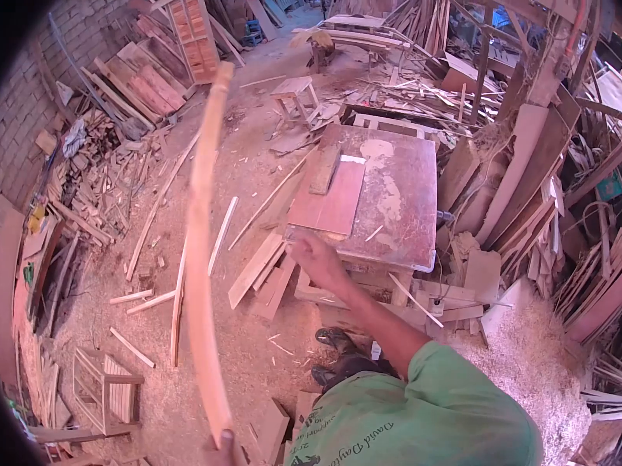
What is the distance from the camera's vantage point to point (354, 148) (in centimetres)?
102.6

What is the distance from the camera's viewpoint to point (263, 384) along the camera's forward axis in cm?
130.3

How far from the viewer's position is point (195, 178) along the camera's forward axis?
1.516ft

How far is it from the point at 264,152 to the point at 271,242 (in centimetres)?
100.9

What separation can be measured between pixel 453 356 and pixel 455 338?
122.4 centimetres

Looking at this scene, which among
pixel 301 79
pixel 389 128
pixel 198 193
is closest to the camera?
pixel 198 193

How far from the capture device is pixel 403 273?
0.845 metres

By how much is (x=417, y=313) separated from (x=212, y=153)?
33.30 inches

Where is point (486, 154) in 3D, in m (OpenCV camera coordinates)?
(0.914, -0.430, 0.958)

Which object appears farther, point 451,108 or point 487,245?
point 451,108

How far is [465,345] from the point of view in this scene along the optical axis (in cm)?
116.0

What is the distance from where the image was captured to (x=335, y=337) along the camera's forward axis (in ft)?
4.440

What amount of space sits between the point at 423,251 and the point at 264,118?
90.47 inches

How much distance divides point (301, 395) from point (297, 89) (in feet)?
7.464

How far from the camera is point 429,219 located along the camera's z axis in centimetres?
83.3

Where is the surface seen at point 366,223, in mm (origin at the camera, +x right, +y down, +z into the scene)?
(202, -35, 850)

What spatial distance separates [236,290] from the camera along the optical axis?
4.799 ft

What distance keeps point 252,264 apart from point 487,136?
1635 mm

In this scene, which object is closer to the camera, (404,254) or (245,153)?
(404,254)

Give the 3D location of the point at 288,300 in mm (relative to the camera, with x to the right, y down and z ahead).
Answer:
(-143, 418, 1433)

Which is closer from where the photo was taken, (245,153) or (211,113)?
(211,113)

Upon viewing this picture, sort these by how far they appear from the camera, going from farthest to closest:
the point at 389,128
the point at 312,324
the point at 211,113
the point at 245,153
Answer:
the point at 245,153 > the point at 312,324 > the point at 389,128 > the point at 211,113

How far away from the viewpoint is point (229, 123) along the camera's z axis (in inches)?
94.50
